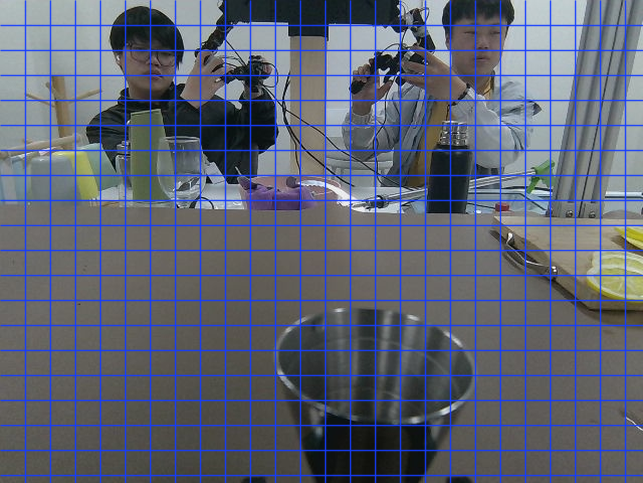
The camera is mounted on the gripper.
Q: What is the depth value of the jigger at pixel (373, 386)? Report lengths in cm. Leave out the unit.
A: 17.9
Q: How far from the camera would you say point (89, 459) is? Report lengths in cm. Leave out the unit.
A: 22.8
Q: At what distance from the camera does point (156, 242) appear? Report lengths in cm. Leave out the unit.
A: 54.0
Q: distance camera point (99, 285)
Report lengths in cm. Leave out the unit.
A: 42.5
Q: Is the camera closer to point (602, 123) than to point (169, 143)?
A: Yes
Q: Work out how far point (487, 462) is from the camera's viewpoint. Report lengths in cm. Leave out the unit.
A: 23.3
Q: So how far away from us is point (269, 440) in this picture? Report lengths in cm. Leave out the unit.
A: 24.4
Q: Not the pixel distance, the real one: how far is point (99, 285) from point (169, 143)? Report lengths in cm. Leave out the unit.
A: 35.3
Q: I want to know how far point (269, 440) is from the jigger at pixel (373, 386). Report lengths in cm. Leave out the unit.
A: 9.3
